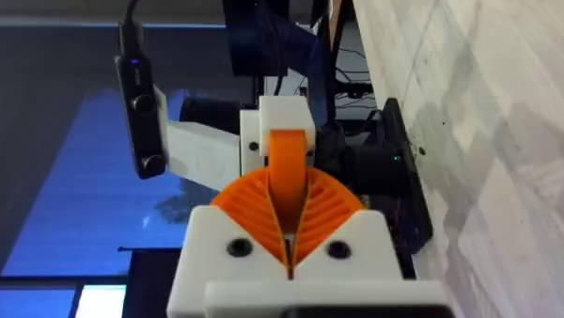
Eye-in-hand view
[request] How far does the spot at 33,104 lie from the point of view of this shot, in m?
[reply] 2.925 metres
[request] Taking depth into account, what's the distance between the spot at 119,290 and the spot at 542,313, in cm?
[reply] 263.9 centimetres
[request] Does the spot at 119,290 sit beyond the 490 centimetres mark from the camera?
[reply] No
